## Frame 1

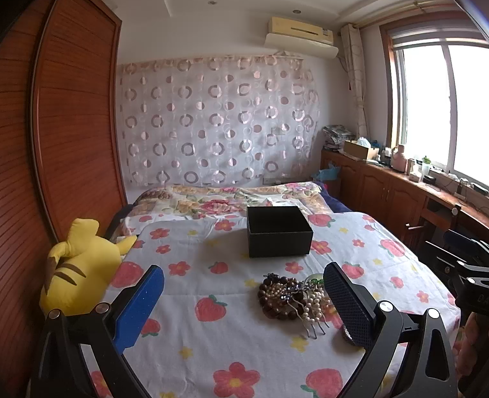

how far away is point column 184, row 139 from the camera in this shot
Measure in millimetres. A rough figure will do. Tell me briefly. Estimated at 2017mm.
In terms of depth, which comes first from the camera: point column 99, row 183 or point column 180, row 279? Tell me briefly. Point column 180, row 279 is closer.
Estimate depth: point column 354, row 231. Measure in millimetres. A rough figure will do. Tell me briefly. Approximately 468mm.
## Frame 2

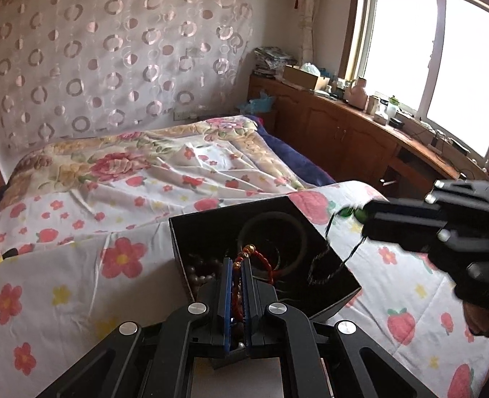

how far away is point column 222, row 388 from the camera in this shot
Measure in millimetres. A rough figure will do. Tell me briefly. 126mm from the camera.
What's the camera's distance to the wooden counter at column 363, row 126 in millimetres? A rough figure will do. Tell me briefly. Its depth is about 1199mm.
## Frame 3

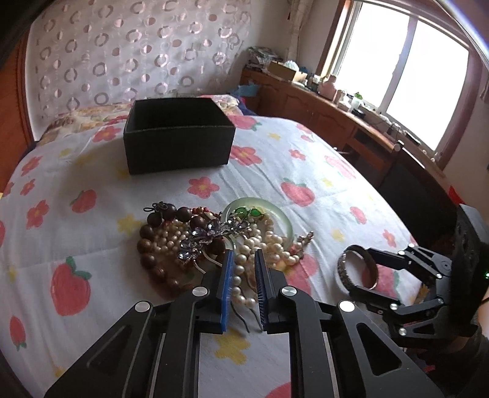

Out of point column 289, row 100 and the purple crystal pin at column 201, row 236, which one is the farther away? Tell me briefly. That would be point column 289, row 100.
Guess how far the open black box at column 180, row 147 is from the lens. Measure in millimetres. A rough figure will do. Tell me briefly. Depth: 193mm.
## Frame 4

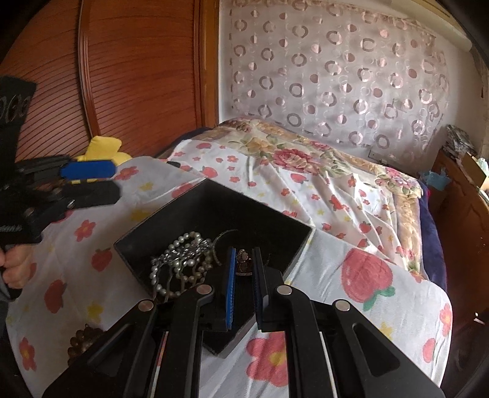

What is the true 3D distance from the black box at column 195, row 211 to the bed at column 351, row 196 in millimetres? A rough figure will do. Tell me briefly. Around 706mm.
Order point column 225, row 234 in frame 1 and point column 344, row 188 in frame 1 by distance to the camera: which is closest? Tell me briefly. Pretty sure it's point column 225, row 234 in frame 1.
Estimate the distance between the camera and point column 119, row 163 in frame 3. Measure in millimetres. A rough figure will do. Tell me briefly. The camera is 203mm from point column 119, row 163 in frame 3.
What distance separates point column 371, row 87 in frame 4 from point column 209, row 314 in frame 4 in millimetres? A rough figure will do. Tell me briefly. Just about 1913mm.
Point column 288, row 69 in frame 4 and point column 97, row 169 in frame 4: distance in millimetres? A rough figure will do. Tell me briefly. About 1901mm, straight-line.
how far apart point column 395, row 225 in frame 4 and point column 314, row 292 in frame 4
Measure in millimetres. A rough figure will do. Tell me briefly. Estimated: 682mm.
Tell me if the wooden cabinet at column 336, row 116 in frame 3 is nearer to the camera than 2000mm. Yes
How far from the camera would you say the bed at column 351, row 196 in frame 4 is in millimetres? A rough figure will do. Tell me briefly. Depth: 698mm.
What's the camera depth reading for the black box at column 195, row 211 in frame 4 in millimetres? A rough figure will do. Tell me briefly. It's 211mm away.
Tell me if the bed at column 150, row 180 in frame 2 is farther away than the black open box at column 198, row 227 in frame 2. Yes
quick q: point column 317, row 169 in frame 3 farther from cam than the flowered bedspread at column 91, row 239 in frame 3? Yes
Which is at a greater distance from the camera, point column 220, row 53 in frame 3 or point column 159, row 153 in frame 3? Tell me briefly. I'd go with point column 220, row 53 in frame 3.
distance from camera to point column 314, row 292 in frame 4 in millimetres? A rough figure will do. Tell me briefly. That's 168mm.
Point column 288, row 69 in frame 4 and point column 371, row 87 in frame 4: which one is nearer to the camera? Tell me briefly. Point column 371, row 87 in frame 4, I think.
